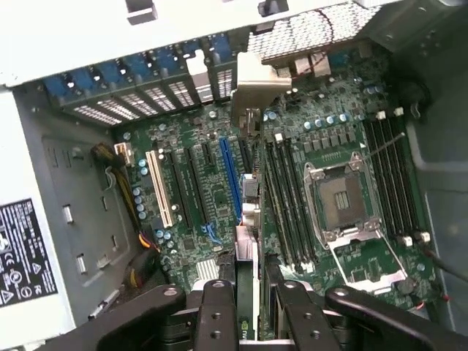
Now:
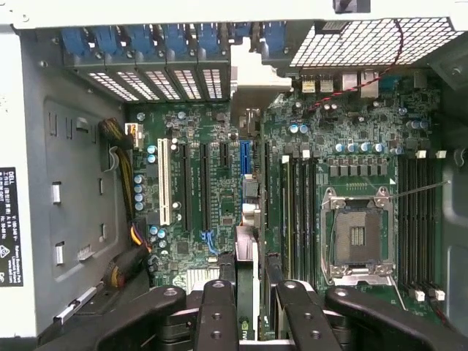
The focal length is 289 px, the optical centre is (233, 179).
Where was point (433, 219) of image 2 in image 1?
[405, 170]
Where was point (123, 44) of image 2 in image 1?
[97, 78]
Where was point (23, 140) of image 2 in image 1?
[33, 175]
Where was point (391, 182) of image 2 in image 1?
[361, 146]
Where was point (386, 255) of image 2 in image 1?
[371, 212]
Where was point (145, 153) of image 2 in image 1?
[138, 167]
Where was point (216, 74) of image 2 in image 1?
[182, 86]
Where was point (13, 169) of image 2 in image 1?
[30, 199]
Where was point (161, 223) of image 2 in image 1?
[165, 226]
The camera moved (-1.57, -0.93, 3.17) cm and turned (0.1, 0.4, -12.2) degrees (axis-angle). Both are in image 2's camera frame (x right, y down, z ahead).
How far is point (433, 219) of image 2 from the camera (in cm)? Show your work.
In image 1: (405, 170)
Lens distortion: small
Without the rotation = (405, 170) rotated by (-0.1, -0.4, 12.2) degrees = (400, 207)
Shift in x = 400 - 433 = -33 px
Pixels from centre = 400 - 233 = 167 px
Depth = (focal length * move right - pixels from centre * move ahead) / shift = (289 * (-1.57) - 167 * 3.17) / (-33) = (-453.73 - 529.39) / (-33) = -983.12 / (-33) = 29.8 cm
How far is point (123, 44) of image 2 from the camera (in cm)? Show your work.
In image 1: (97, 78)
Lens distortion: small
Without the rotation = (97, 78) rotated by (-0.1, -0.4, 12.2) degrees = (119, 52)
Shift in y = 52 - 44 = 8 px, too small to triangulate
Depth by eye ~ 18.4 cm
